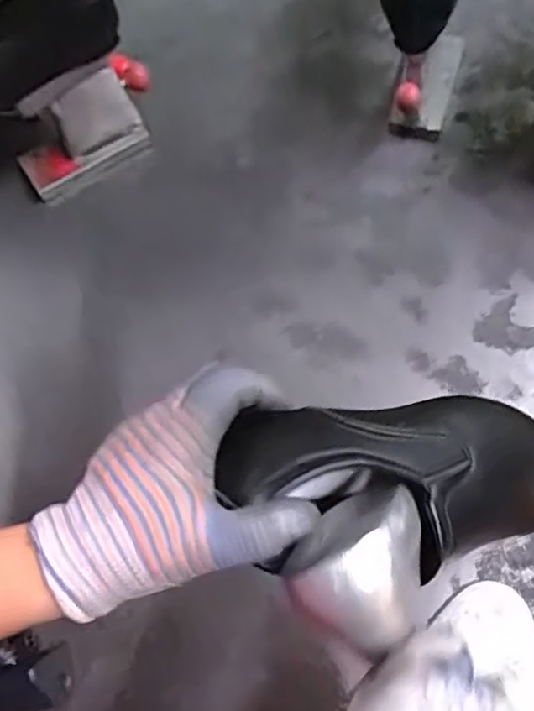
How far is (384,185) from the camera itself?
2.505ft

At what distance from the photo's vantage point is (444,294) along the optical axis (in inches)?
26.92

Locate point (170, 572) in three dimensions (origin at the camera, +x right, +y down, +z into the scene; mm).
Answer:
(-44, 104, 296)

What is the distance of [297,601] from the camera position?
0.959 ft

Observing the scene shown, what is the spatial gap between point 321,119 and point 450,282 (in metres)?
0.280

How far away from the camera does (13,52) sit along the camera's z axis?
27.60 inches

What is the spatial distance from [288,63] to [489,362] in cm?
46.0

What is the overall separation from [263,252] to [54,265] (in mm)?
238

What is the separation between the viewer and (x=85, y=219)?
80.8 centimetres

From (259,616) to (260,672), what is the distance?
5.2 centimetres

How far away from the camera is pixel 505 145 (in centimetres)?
78.9

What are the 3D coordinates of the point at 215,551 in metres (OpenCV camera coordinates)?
(-0.023, 0.094, 0.295)

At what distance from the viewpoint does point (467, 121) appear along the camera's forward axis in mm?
790

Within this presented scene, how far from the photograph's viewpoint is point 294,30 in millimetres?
921

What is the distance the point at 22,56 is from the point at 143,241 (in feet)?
0.590

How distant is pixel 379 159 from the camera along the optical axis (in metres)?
0.780

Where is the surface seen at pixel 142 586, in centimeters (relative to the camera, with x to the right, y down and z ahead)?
(-5.8, 11.2, 29.9)

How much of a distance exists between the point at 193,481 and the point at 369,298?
16.82 inches
